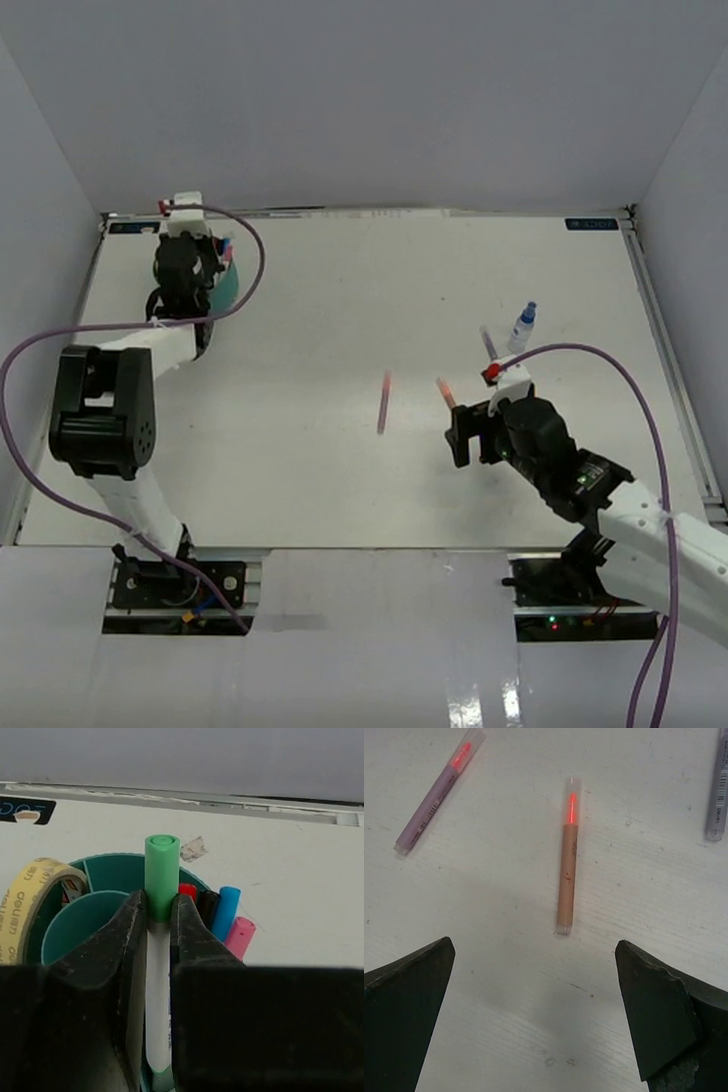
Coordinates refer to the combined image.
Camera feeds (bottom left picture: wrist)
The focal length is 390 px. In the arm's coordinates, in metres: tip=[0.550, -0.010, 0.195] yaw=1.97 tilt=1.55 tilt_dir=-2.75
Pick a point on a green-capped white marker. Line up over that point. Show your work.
Green-capped white marker: at (160, 866)
Spot straight below the gripper: (162, 902)
Offset right in the image ≈ -0.001 m
Offset up in the image ≈ 0.008 m
Image right, in the arm's axes = (cos(yaw), sin(yaw)) = (cos(1.97), sin(1.97)) = (-0.389, 0.921)
Image up, in the arm's axes = (-sin(yaw), cos(yaw)) = (-0.921, -0.389)
Move = offset right * image right + offset up * image up = -0.001 * (-0.389, 0.921) + 0.008 * (-0.921, -0.389) = (-0.007, -0.004) m
New position = tip + move = (0.550, -0.010) + (-0.007, -0.004) = (0.543, -0.014) m
Distance to move = sqrt((-0.007)^2 + (-0.004)^2) = 0.008 m
Lined up to begin with (within 0.02 m)? 0.008 < 0.02, so yes
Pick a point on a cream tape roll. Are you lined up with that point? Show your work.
Cream tape roll: at (27, 905)
Spot straight below the gripper: (162, 902)
Offset right in the image ≈ -0.073 m
Offset up in the image ≈ 0.027 m
Image right, in the arm's axes = (cos(yaw), sin(yaw)) = (cos(1.97), sin(1.97)) = (-0.389, 0.921)
Image up, in the arm's axes = (-sin(yaw), cos(yaw)) = (-0.921, -0.389)
Move = offset right * image right + offset up * image up = -0.073 * (-0.389, 0.921) + 0.027 * (-0.921, -0.389) = (0.004, -0.078) m
New position = tip + move = (0.550, -0.010) + (0.004, -0.078) = (0.554, -0.088) m
Distance to move = sqrt(0.004^2 + (-0.078)^2) = 0.078 m
Lined up (within 0.02 m)? 0.078 >= 0.02, so no
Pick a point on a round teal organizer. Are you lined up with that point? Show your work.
Round teal organizer: at (98, 863)
Spot straight below the gripper: (162, 902)
Offset right in the image ≈ -0.047 m
Offset up in the image ≈ 0.079 m
Image right, in the arm's axes = (cos(yaw), sin(yaw)) = (cos(1.97), sin(1.97)) = (-0.389, 0.921)
Image up, in the arm's axes = (-sin(yaw), cos(yaw)) = (-0.921, -0.389)
Move = offset right * image right + offset up * image up = -0.047 * (-0.389, 0.921) + 0.079 * (-0.921, -0.389) = (-0.054, -0.074) m
New position = tip + move = (0.550, -0.010) + (-0.054, -0.074) = (0.496, -0.084) m
Distance to move = sqrt((-0.054)^2 + (-0.074)^2) = 0.092 m
Lined up (within 0.02 m)? 0.092 >= 0.02, so no
